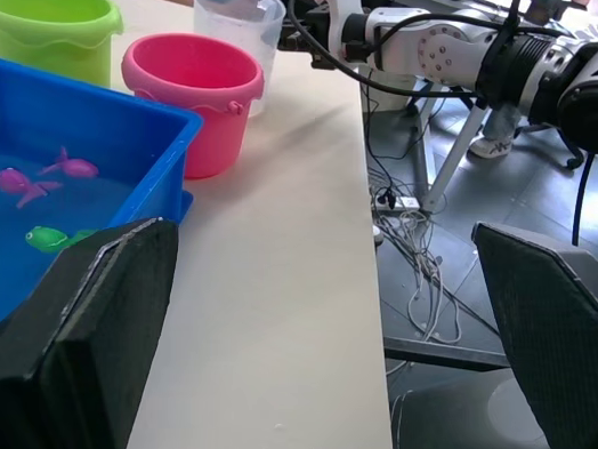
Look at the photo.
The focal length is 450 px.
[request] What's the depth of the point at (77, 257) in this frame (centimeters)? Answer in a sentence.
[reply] Along the camera's viewing axis, the point at (77, 257) is 6.9 centimeters out.
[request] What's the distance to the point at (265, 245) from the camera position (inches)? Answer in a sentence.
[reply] From the viewpoint of this photo, the point at (265, 245) is 12.7 inches away.
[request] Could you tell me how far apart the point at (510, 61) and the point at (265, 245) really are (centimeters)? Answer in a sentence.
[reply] A string stretched from the point at (510, 61) to the point at (265, 245) would measure 24.2 centimeters.
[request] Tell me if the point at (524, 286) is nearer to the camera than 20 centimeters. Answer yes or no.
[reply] Yes.
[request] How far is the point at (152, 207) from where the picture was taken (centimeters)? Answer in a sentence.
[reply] The z-distance from the camera to the point at (152, 207) is 24.9 centimeters.
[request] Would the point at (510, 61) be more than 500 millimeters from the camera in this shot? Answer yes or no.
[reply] No.
